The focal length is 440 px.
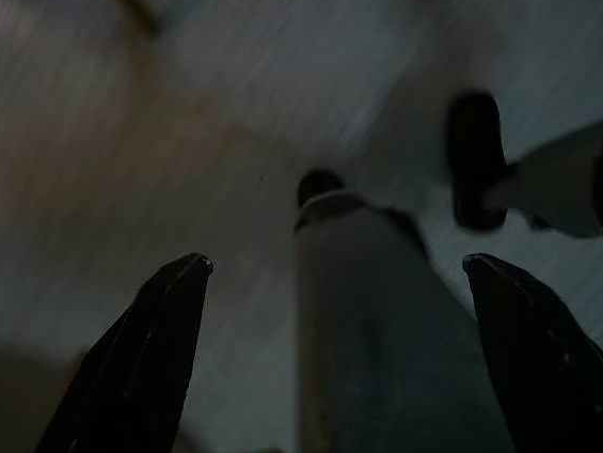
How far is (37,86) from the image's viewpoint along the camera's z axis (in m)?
0.534

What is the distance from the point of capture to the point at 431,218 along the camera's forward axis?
58.3 cm

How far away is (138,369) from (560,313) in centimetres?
7.4

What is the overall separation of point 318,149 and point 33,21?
1.221 ft

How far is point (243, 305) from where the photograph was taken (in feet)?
1.947

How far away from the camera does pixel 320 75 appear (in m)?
0.542

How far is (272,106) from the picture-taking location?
0.549 metres

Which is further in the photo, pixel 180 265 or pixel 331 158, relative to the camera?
pixel 331 158

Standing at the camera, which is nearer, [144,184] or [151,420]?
[151,420]

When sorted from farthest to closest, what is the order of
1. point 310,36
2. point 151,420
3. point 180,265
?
point 310,36
point 180,265
point 151,420

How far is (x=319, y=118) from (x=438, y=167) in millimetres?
171

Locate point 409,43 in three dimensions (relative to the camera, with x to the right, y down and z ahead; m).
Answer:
(0.133, -0.227, 0.533)

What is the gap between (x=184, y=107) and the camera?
54.5cm

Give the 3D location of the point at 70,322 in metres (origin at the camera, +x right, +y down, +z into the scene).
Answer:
(-0.314, 0.130, 0.594)

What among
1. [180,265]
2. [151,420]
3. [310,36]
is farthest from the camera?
[310,36]

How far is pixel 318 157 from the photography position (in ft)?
1.848

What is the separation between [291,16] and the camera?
1.717 feet

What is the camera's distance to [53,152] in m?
0.550

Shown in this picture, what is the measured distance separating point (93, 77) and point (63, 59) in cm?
4.0

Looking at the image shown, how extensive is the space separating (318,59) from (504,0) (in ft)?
0.782

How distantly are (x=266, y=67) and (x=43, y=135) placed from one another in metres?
0.293

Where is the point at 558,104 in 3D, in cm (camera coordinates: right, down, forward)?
(33.5, -15.9, 55.8)

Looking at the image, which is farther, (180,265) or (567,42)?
(567,42)
